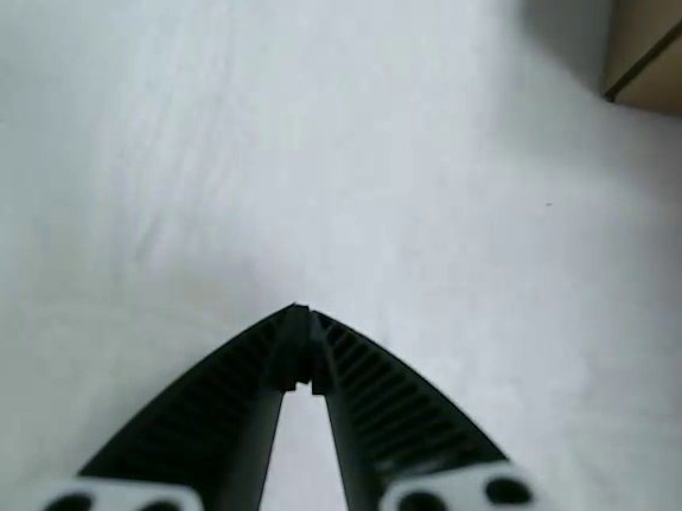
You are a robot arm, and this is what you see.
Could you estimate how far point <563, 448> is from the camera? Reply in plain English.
Close to 14.9 cm.
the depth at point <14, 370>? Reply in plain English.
About 15.0 cm from the camera.
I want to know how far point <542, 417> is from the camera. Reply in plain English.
That's 15.0 cm.
